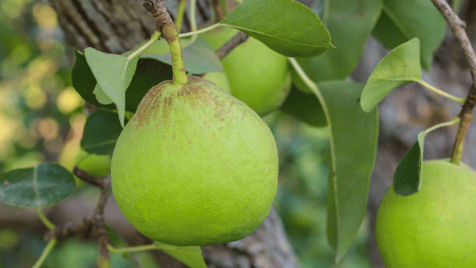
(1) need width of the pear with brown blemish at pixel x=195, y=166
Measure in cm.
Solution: Approx. 6.4 cm
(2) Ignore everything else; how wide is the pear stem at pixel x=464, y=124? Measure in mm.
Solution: Approx. 6 mm
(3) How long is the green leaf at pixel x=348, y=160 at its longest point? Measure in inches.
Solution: Approx. 3.6 in
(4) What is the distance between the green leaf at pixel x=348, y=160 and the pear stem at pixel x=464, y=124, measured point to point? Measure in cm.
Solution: Approx. 6.5 cm
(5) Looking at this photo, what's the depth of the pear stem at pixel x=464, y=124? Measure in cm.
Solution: Approx. 37.0 cm
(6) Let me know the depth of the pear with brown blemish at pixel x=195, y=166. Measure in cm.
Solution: Approx. 30.0 cm
